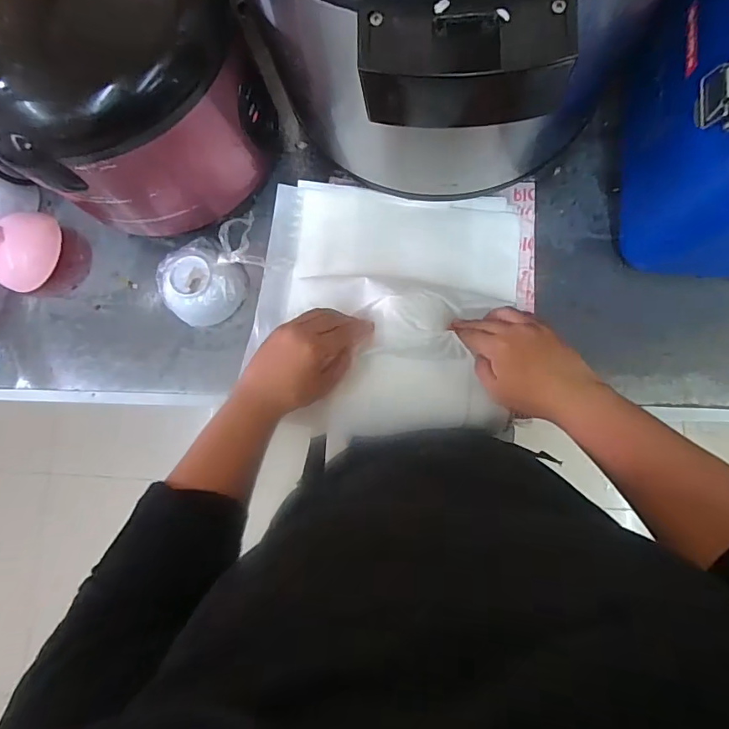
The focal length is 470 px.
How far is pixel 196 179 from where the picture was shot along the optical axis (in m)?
0.492

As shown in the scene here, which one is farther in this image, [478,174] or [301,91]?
[478,174]

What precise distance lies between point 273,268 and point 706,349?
1.594 feet

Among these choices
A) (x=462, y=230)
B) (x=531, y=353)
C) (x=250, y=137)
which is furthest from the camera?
(x=462, y=230)

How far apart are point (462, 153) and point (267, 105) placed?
218 millimetres

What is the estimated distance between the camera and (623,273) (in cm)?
52.9

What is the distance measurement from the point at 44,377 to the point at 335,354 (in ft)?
1.188

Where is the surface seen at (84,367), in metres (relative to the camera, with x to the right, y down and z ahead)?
(-0.325, -0.001, 0.555)

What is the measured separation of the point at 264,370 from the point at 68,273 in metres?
0.328

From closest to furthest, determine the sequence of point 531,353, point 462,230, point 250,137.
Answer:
point 531,353
point 250,137
point 462,230

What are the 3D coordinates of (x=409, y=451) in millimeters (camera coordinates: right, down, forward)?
(37, 67, 399)

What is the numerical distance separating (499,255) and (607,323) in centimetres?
14.2

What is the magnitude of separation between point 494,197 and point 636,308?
0.202 meters

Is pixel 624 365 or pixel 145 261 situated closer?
pixel 624 365

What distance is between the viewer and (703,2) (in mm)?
338

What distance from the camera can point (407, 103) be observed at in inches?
10.89

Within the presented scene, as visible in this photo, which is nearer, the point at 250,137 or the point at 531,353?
the point at 531,353

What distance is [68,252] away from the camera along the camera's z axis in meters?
0.571

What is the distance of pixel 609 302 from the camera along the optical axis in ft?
1.741

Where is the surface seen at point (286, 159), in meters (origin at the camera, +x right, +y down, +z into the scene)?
(-0.099, -0.262, 0.572)

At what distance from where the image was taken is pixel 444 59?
25.5 cm

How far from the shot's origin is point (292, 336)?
1.464ft

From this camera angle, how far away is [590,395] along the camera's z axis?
1.391 feet
